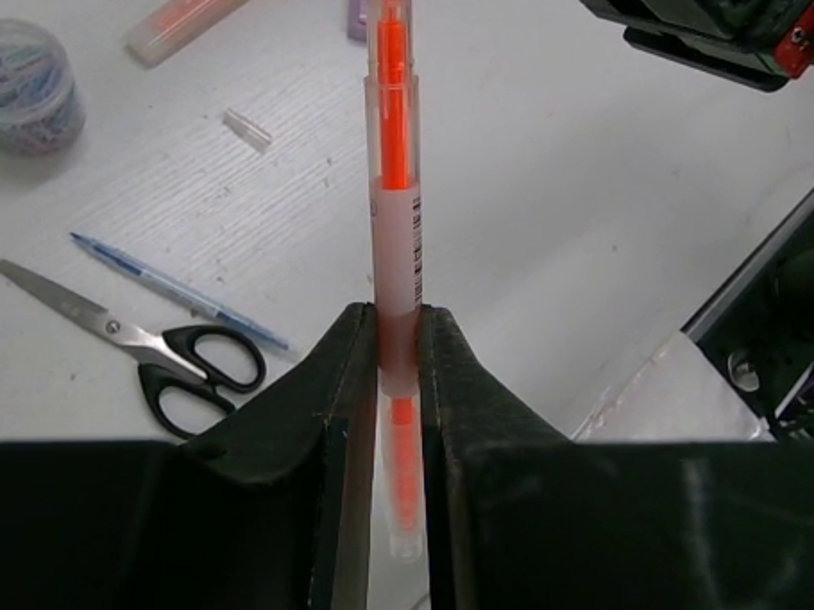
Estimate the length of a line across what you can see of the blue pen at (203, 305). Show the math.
Physical size ≈ 13.9 cm
Endpoints: (72, 236), (291, 352)
Size in the image = √((291 - 72)² + (352 - 236)²) = 248 px
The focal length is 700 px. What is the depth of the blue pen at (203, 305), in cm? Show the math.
Distance from the camera = focal length × physical size / size in the image = 700 × 13.9 / 248 = 39.2 cm
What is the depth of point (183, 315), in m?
0.40
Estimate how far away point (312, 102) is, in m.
0.47
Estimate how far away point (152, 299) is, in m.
0.40
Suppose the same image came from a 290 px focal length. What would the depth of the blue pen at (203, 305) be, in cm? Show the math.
Distance from the camera = focal length × physical size / size in the image = 290 × 13.9 / 248 = 16.3 cm
